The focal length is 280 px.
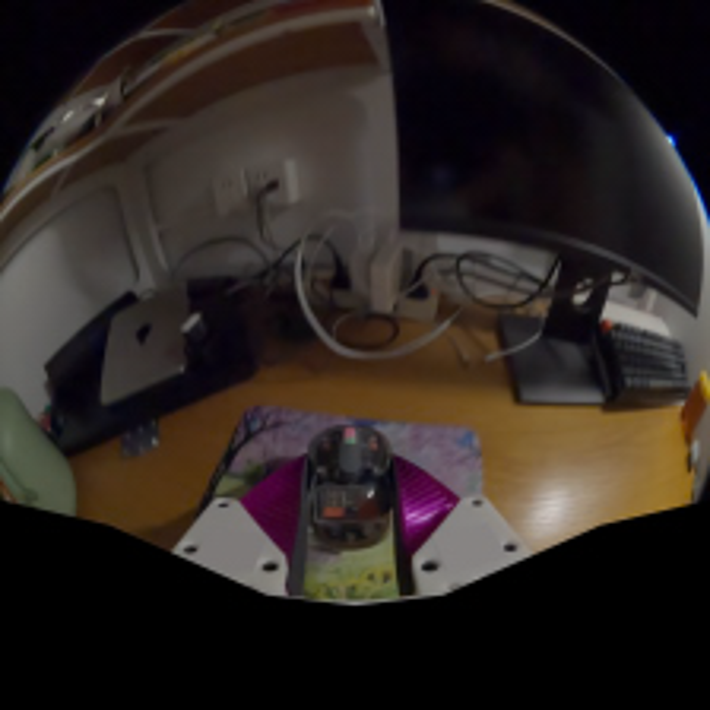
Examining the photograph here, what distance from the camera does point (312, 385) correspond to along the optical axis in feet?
1.121

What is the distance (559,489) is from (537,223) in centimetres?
26.1

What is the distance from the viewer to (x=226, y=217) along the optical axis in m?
0.501

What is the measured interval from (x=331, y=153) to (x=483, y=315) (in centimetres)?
38.8

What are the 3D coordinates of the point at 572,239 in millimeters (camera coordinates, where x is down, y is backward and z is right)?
(-108, -181, 203)

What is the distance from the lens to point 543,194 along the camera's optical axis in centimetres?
16.7

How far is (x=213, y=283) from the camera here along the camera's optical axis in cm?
53.3

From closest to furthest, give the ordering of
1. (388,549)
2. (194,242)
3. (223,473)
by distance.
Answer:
1. (388,549)
2. (223,473)
3. (194,242)

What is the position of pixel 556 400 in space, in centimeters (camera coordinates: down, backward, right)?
(5.9, -27.5, 25.0)

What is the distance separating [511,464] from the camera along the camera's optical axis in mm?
235

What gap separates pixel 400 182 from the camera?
196mm

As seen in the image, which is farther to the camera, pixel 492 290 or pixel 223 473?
pixel 492 290

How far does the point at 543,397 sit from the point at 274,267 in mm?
492

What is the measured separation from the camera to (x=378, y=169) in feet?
1.296

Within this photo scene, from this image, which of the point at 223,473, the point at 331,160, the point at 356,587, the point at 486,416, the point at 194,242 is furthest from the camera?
the point at 194,242

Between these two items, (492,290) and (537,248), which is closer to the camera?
(537,248)

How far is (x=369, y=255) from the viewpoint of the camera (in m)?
0.383

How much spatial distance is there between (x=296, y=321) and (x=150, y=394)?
10.09 inches

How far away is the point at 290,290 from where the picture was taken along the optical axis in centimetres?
50.4

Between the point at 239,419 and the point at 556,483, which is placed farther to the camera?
the point at 239,419

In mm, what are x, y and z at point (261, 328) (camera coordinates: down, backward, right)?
(-43, -442, -156)

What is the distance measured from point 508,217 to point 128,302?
65.1 cm

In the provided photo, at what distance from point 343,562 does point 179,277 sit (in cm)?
74.5
